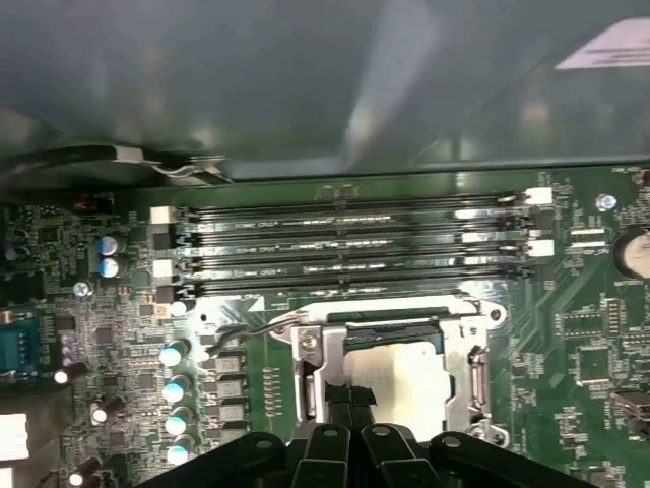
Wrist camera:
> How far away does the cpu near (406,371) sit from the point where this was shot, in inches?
6.7 in
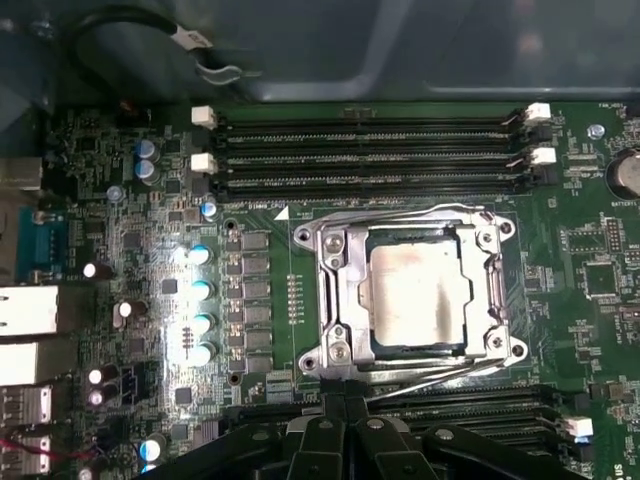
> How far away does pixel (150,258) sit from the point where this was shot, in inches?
6.9 in
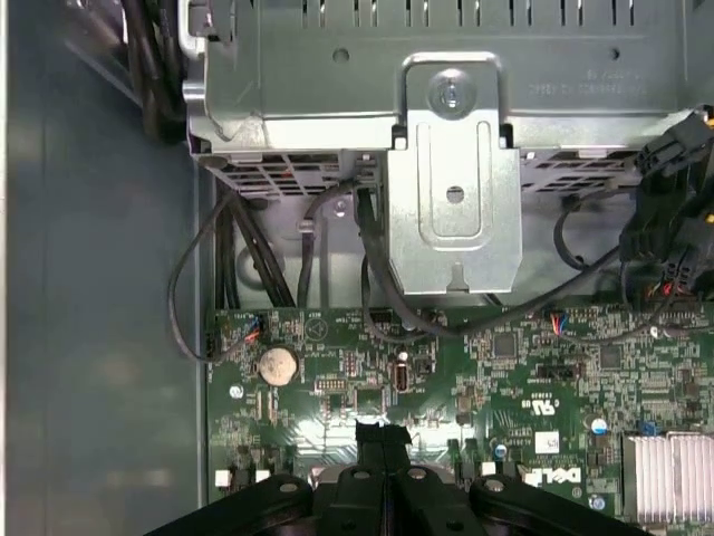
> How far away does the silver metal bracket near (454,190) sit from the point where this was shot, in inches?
6.4 in
